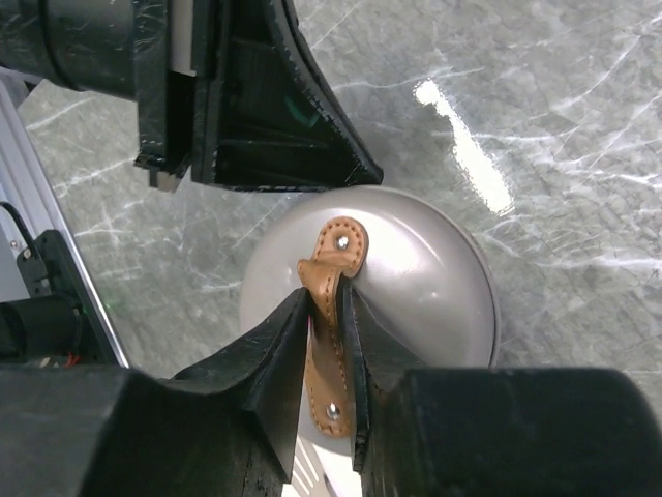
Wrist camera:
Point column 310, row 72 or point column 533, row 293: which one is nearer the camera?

point column 310, row 72

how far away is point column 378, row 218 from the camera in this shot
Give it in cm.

15.2

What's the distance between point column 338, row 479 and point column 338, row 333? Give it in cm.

23.8

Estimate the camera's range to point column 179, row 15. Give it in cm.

12.7

